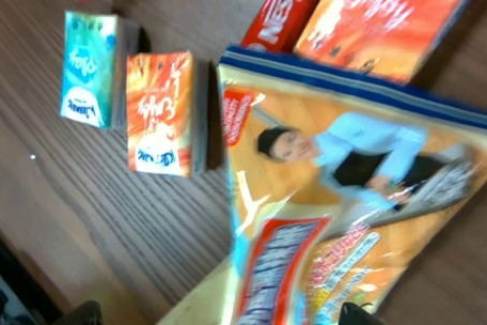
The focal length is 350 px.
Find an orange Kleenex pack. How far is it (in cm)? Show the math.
Pixel: (167, 75)
Edges: (167, 53), (167, 173)
Apparent size = 173 − 53 = 120 px
Actual size ≈ 7.1 cm
Distance from the camera = focal length × actual size / apparent size = 350 × 7.1 / 120 = 20.7 cm
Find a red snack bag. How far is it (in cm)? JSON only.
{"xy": [273, 32], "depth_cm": 17.8}
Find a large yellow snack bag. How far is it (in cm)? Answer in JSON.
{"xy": [362, 156], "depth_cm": 14.6}
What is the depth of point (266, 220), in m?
0.15
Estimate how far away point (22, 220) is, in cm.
34.9
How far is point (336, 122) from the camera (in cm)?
14.6
